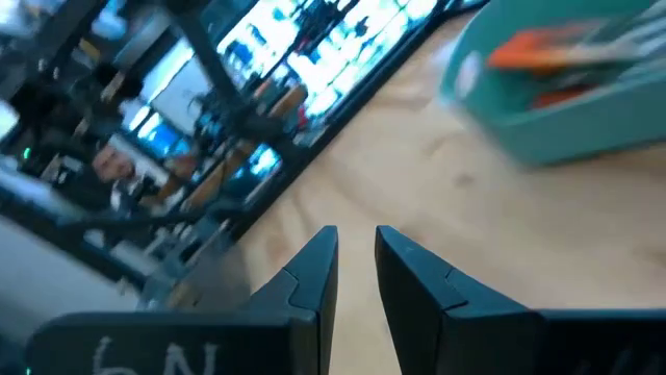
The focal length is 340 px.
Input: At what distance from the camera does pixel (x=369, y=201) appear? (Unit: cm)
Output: It's about 40.5 cm away.
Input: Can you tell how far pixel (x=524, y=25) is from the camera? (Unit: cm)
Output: I'd estimate 27.7 cm.
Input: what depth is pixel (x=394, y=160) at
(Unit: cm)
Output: Looks like 42.9 cm.
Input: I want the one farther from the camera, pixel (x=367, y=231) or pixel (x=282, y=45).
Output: Pixel (x=282, y=45) lies farther out.
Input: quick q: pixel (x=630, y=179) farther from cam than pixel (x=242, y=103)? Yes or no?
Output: no
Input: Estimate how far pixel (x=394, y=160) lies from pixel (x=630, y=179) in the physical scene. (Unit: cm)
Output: Just about 25.4 cm.
